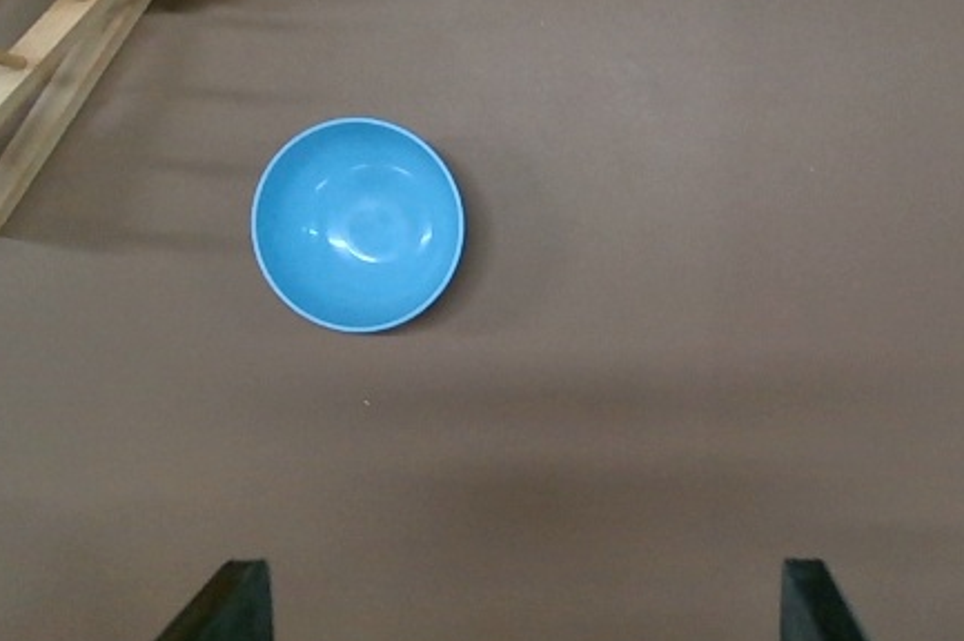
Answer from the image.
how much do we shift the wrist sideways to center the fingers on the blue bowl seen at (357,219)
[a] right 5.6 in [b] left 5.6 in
[b] left 5.6 in
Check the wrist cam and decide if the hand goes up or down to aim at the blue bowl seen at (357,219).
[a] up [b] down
[a] up
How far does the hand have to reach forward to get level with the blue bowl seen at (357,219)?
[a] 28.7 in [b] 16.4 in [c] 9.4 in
[b] 16.4 in
